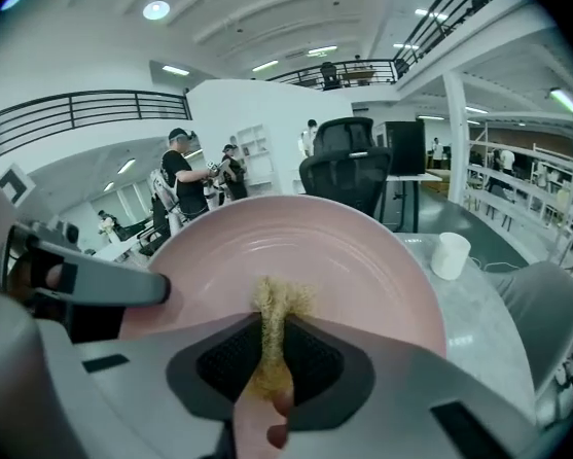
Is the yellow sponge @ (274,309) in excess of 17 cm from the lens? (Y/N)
N
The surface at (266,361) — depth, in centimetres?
9.4
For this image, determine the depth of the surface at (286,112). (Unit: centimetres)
281.7
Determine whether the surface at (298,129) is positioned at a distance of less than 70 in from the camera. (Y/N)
N
